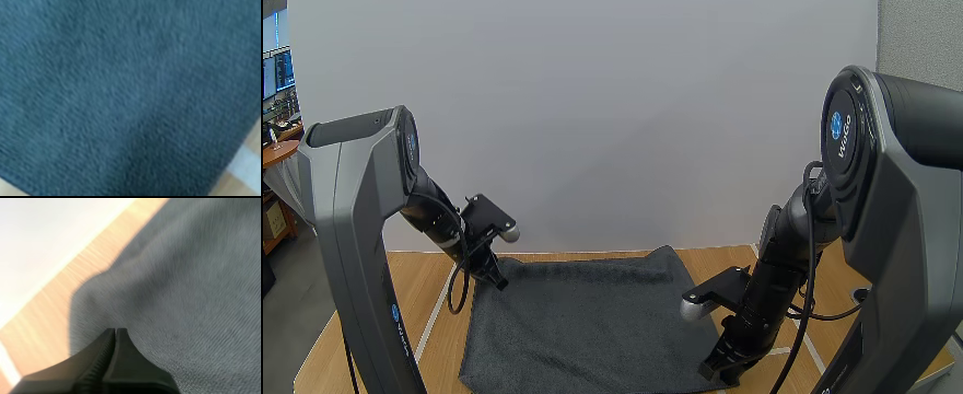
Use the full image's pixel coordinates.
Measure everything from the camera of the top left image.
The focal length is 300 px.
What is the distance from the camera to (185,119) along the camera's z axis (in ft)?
0.359

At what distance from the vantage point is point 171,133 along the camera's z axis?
11.1 cm

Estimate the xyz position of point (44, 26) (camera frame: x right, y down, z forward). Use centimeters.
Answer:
(-3.1, -2.6, 12.0)

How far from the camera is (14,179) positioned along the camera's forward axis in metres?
0.124

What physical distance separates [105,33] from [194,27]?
0.032 metres

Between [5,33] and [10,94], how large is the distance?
0.075 ft

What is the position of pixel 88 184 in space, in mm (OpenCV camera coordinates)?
(-16, 33, 117)

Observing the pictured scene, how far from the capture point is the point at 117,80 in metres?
0.115

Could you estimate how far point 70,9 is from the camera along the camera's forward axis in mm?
117

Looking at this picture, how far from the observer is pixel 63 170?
0.391 ft

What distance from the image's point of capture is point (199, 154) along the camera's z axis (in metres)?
0.109

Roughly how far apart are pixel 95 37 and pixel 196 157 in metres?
0.058

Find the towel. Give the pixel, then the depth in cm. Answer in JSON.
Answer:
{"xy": [115, 54], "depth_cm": 11.5}

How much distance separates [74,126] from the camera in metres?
0.118
